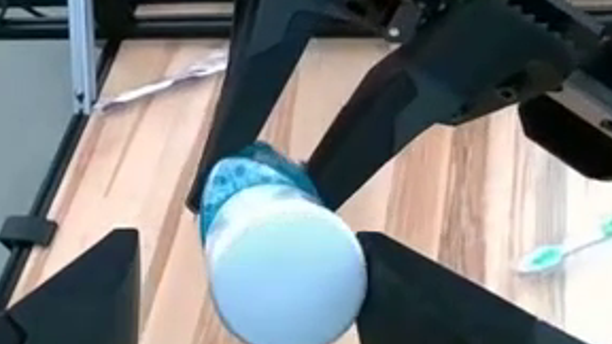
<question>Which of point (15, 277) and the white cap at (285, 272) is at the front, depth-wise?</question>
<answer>The white cap at (285, 272), by the look of it.</answer>
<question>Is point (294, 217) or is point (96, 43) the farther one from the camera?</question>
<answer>Point (96, 43) lies farther out.</answer>
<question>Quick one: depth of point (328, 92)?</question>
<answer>Estimated at 67.3 cm.</answer>
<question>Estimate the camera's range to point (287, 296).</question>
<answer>It's roughly 9.8 cm from the lens.</answer>
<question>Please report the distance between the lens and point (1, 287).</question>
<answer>It's roughly 61.1 cm from the lens.</answer>
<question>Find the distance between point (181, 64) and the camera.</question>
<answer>It's about 73.0 cm away.</answer>
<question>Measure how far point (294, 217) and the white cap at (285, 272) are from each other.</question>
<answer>Approximately 0.8 cm.</answer>
